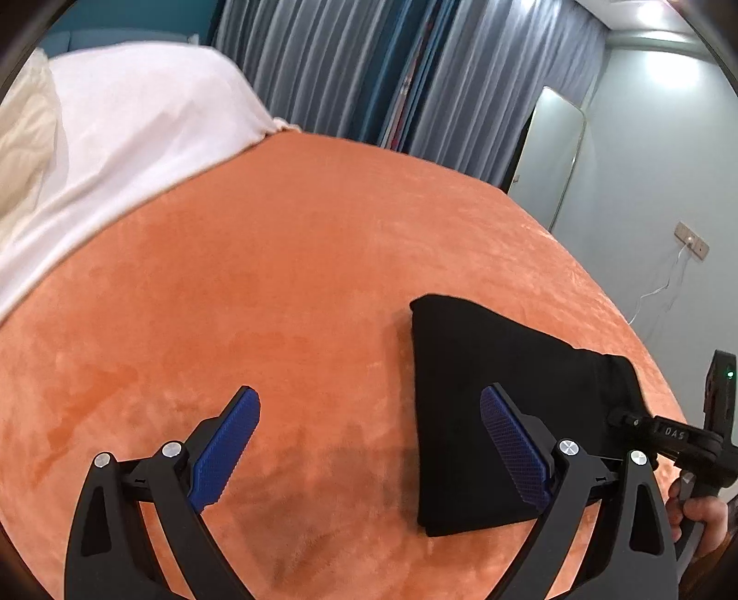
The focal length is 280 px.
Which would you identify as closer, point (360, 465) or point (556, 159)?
point (360, 465)

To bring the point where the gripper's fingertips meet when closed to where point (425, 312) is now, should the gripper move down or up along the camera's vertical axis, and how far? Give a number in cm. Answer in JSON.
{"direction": "up", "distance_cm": 3.3}

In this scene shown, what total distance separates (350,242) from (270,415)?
29.8 centimetres

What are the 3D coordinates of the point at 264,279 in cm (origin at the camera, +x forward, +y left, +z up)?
(30.7, 12.2, 3.5)

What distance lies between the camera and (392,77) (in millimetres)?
1368

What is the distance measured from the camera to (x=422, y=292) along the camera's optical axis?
1.202 ft

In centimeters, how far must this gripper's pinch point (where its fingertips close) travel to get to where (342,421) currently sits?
8.8

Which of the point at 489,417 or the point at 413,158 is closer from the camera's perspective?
the point at 489,417

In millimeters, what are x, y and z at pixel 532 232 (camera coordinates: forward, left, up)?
(880, -567, 278)

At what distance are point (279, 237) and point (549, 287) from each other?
1.718ft

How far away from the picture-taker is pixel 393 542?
138 millimetres

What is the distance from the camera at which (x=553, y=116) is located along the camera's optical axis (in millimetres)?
1562

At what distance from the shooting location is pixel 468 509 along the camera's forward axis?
143 mm

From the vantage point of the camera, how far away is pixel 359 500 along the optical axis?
0.157m

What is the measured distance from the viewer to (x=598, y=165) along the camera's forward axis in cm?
134.3

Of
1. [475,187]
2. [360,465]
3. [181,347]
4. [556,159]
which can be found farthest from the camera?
[556,159]

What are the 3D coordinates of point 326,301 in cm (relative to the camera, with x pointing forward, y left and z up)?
(30.4, 4.9, 1.0)

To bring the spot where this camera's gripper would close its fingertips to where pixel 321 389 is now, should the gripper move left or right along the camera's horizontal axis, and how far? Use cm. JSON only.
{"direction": "left", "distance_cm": 4.1}

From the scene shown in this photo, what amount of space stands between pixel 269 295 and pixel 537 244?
0.794 metres

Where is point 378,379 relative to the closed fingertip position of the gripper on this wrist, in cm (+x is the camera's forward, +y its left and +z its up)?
(11.2, -0.5, -2.4)

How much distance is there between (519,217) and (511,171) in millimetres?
1027

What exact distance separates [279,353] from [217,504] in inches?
5.37

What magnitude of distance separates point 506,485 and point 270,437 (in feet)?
0.544

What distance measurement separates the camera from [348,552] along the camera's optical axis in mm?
126

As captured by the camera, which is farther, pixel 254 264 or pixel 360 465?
pixel 254 264

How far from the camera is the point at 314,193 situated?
1.835ft

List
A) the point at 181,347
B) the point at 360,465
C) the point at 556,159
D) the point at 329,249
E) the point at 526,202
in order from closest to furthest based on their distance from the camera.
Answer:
1. the point at 360,465
2. the point at 181,347
3. the point at 329,249
4. the point at 556,159
5. the point at 526,202
